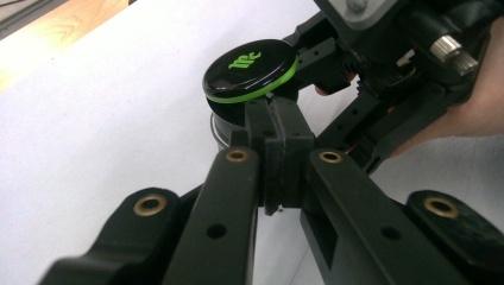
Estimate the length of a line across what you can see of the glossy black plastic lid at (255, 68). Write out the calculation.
Actual size: about 4.8 cm
Endpoints: (203, 88), (295, 54)
Size in the image = sqrt((295 - 203)^2 + (88 - 54)^2) = 98 px
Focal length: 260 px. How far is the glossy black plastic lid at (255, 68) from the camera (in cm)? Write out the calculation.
Distance from the camera = focal length * actual size / size in the image = 260 * 4.8 / 98 = 12.7 cm
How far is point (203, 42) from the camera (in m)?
0.277
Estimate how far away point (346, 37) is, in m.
0.083
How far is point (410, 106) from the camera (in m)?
0.108
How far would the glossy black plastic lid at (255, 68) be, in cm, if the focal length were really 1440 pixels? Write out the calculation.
Distance from the camera = focal length * actual size / size in the image = 1440 * 4.8 / 98 = 70.5 cm
